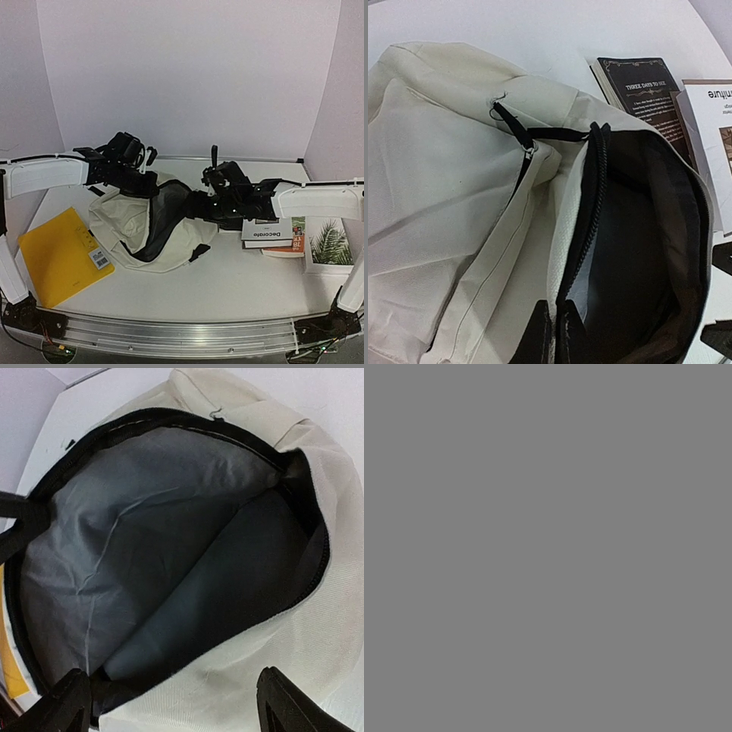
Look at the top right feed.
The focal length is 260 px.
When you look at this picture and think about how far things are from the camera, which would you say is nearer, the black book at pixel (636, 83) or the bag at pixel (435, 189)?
bag
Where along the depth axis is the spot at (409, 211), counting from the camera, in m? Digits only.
0.210
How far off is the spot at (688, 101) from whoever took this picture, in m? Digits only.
0.302
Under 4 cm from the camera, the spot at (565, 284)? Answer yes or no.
no
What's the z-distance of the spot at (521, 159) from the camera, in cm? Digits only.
23.8
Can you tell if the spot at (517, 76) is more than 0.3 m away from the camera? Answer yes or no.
no
